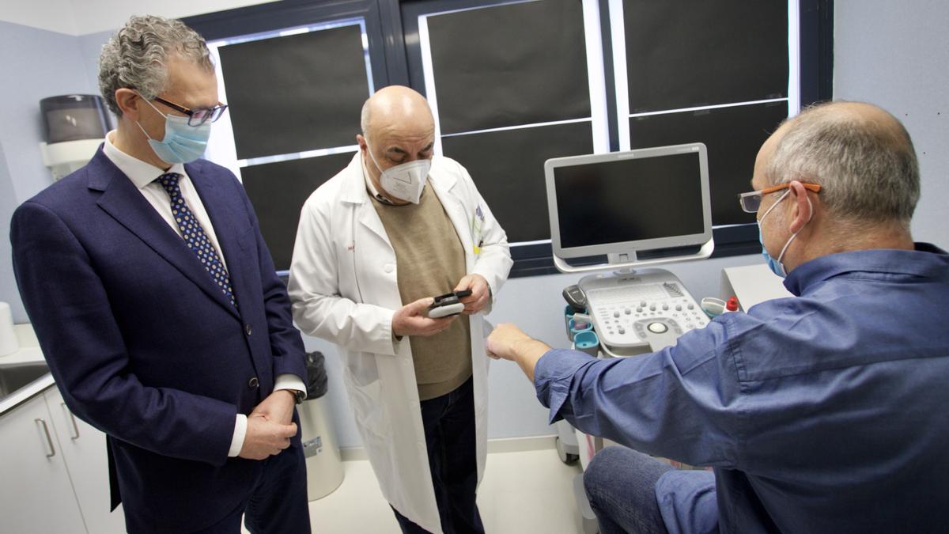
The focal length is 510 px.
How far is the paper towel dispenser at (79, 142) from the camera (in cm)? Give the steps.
Endpoints: (59, 95), (59, 179)
Real size ≈ 34.1 cm
Size in the image = 179 - 95 = 84 px
Distance = focal length × real size / size in the image = 510 × 34.1 / 84 = 207.0 cm
